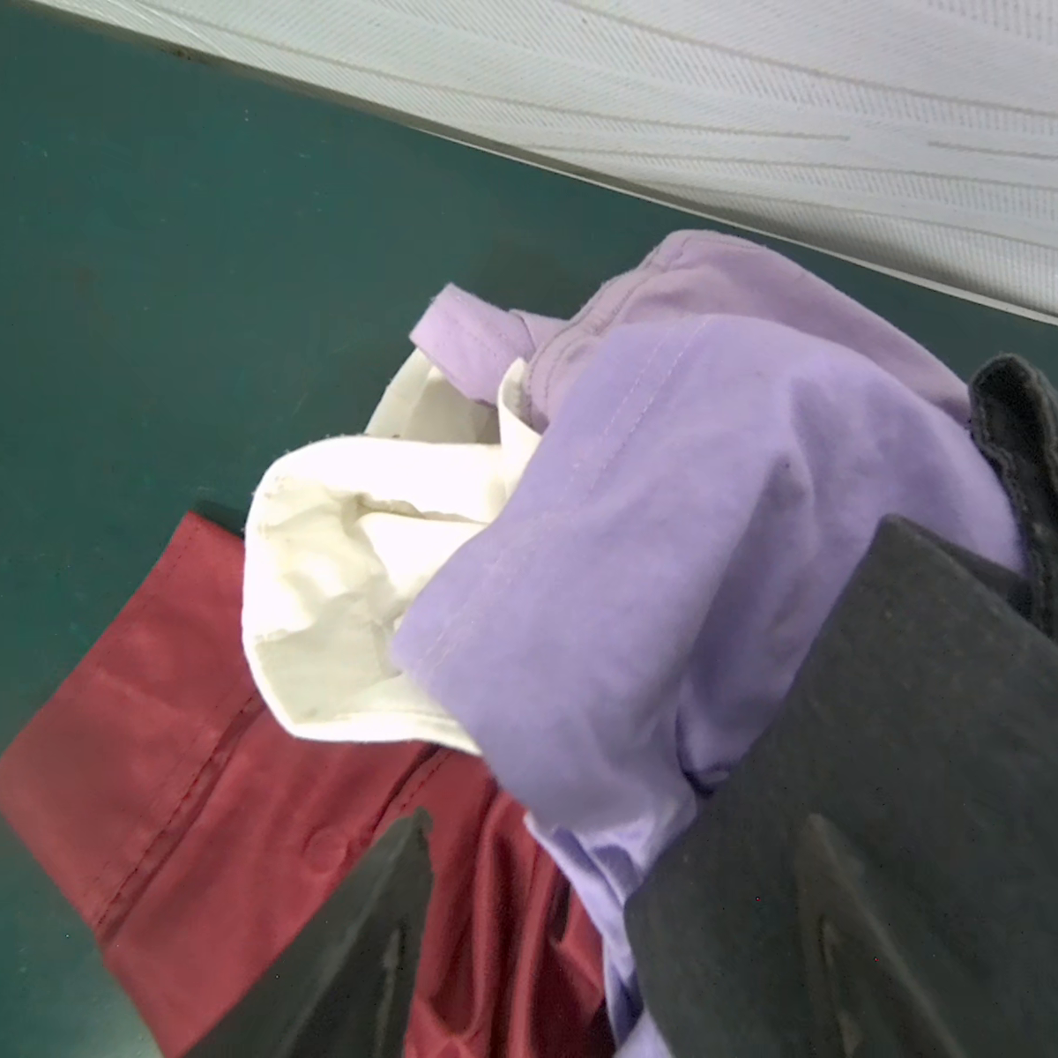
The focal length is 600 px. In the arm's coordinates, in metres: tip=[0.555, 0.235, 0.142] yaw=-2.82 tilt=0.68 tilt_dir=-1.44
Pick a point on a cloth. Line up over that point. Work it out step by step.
Cloth: at (609, 633)
Going straight down, the gripper lands at: (568, 819)
Offset right in the picture: about 0.008 m
Offset up in the picture: about 0.033 m
Picture right, in the arm's axes = (cos(yaw), sin(yaw)) = (cos(-2.82), sin(-2.82)) = (-0.949, -0.316)
Picture up, in the arm's axes = (-sin(yaw), cos(yaw)) = (0.316, -0.949)
Move = offset right * picture right + offset up * picture up = 0.008 * (-0.949, -0.316) + 0.033 * (0.316, -0.949) = (0.003, -0.034) m
New position = tip + move = (0.555, 0.235) + (0.003, -0.034) = (0.558, 0.201) m
Distance to move = sqrt(0.003^2 + (-0.034)^2) = 0.034 m
Already lined up (within 0.02 m)? 0.034 >= 0.02, so no
